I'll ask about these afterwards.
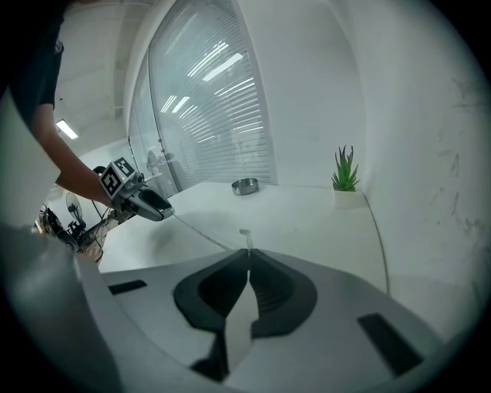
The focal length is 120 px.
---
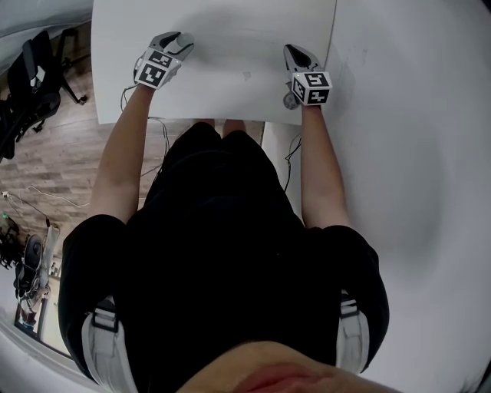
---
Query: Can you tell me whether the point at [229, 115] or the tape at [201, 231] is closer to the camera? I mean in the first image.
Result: The tape at [201, 231]
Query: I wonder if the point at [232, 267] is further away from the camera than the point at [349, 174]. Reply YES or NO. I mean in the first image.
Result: NO
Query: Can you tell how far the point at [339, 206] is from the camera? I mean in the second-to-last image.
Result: ~9.1 inches
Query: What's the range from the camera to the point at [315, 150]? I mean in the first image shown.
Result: ~12.2 inches
